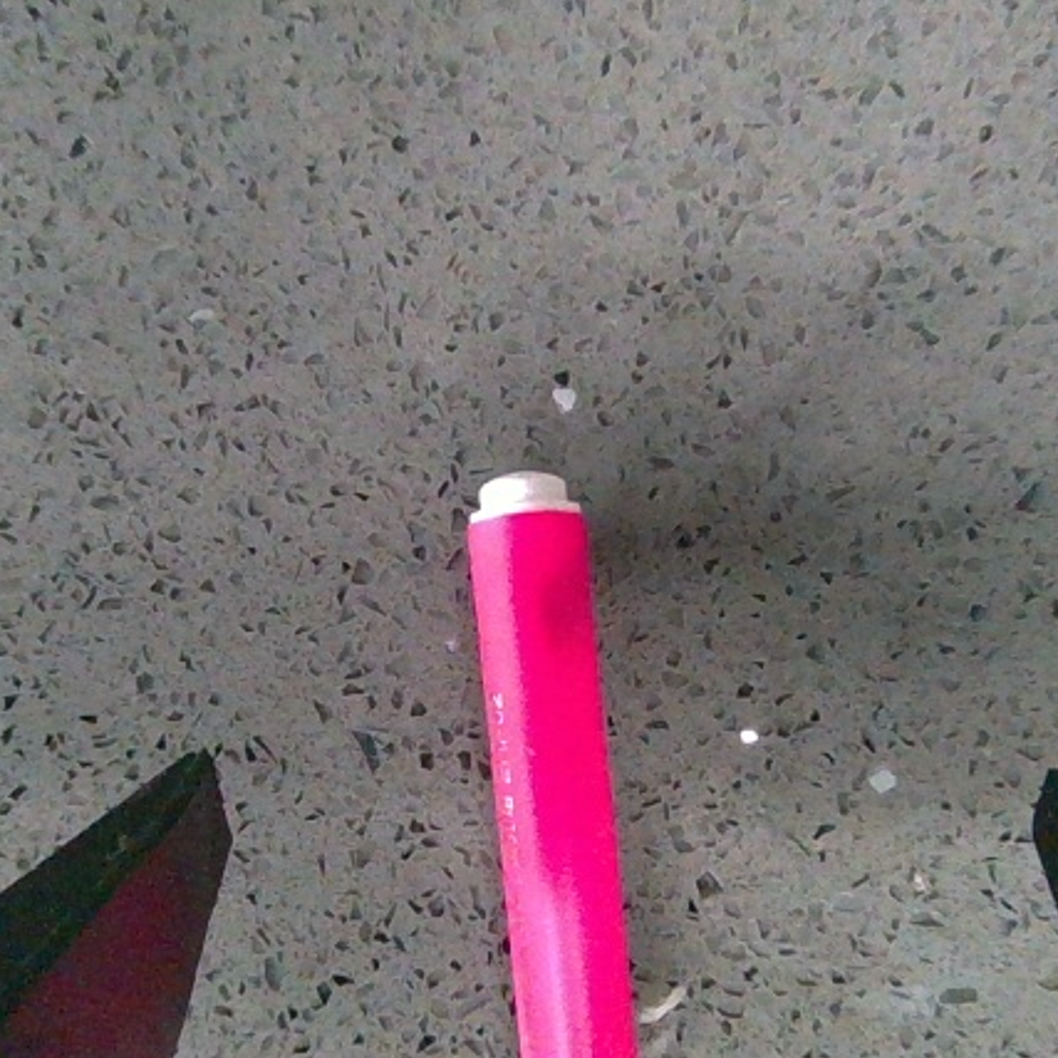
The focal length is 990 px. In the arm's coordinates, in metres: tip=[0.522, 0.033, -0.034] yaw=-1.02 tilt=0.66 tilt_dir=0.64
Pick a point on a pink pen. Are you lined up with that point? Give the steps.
Pink pen: pixel (529, 533)
Going straight down, the gripper lands at: (607, 768)
Error right in the image ~ -0.011 m
Error up in the image ~ 0.029 m
Image right, in the arm's axes = (cos(yaw), sin(yaw)) = (cos(-1.02), sin(-1.02)) = (0.523, -0.852)
Image up, in the arm's axes = (-sin(yaw), cos(yaw)) = (0.852, 0.523)
Move = error right * image right + error up * image up = -0.011 * (0.523, -0.852) + 0.029 * (0.852, 0.523) = (0.019, 0.025) m
Goal = tip + move = (0.522, 0.033) + (0.019, 0.025) = (0.541, 0.058) m
Length of the move = sqrt(0.019**2 + 0.025**2) = 0.031 m
Lined up (within 0.02 m)? 0.031 >= 0.02, so no
